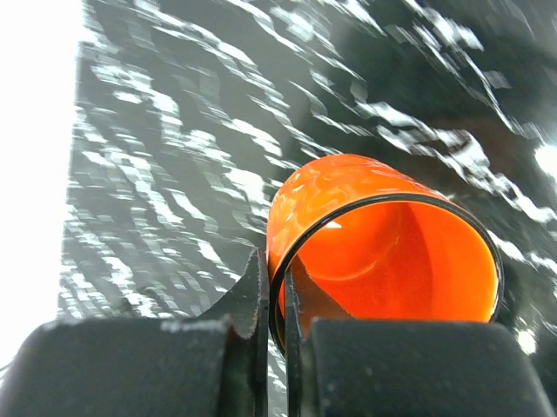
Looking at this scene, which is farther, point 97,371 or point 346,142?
point 346,142

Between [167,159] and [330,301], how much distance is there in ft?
1.296

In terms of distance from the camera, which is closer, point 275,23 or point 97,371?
point 97,371

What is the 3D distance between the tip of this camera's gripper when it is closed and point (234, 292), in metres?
0.056

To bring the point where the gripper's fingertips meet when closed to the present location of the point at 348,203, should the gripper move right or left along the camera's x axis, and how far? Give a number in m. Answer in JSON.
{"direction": "right", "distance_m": 0.024}

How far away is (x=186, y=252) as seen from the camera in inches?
18.59

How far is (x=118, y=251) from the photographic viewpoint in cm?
58.0

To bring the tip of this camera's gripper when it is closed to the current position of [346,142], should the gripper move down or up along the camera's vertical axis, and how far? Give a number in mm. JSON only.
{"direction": "up", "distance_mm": 81}

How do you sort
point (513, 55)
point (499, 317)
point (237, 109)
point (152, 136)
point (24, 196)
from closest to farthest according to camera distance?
1. point (513, 55)
2. point (499, 317)
3. point (237, 109)
4. point (152, 136)
5. point (24, 196)

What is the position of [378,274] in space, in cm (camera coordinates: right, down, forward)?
(5.3, 3.5, 18.9)

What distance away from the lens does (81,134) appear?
53.8cm

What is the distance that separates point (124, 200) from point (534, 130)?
50.8 cm

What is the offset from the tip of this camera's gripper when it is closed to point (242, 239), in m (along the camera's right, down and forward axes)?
(-0.045, 0.013, 0.255)

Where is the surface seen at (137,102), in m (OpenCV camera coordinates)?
(-0.188, -0.143, 0.440)

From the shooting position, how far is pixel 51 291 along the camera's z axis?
2.706 ft

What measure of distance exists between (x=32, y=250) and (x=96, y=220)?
0.835ft

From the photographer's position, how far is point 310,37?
0.947ft

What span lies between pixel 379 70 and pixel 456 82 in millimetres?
57

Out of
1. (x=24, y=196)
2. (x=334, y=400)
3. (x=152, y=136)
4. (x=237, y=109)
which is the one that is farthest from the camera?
(x=24, y=196)

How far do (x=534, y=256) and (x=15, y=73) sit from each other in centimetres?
66.3

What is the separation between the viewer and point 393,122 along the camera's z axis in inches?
10.67

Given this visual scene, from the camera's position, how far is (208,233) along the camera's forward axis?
17.14 inches

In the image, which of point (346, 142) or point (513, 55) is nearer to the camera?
point (513, 55)

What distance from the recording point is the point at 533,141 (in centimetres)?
22.5

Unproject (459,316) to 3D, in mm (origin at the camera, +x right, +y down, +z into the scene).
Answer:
(76, 45, 145)

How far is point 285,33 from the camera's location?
0.300 metres

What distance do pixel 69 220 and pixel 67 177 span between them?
0.094 meters
